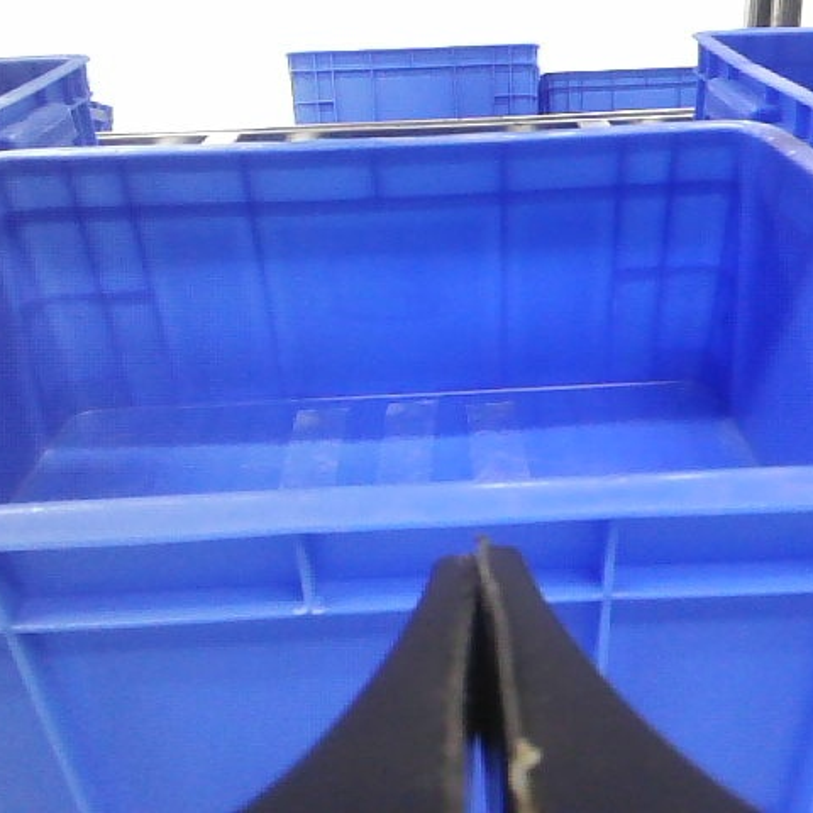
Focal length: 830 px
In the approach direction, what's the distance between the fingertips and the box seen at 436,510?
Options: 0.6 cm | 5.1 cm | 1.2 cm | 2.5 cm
5.1 cm

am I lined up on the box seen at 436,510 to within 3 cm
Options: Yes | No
Yes

